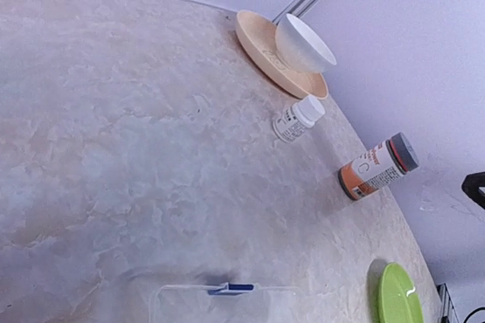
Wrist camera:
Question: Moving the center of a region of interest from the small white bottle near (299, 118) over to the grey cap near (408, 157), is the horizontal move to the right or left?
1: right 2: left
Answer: 1

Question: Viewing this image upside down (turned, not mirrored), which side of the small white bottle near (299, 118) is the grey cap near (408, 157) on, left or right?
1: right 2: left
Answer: 2

